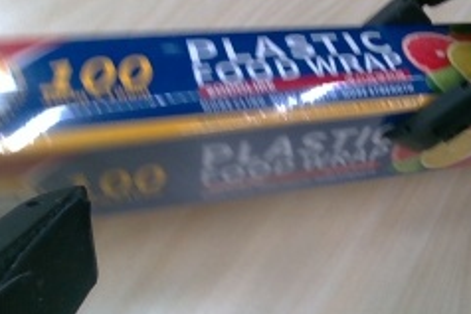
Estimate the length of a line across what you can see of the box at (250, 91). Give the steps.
Real span ≈ 6.8 cm
Endpoints: (249, 32), (253, 192)
Span in pixels = √((253 - 249)² + (192 - 32)²) = 160 px
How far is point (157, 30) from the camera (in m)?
0.32
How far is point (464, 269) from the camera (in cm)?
24.5
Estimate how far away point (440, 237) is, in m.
0.26
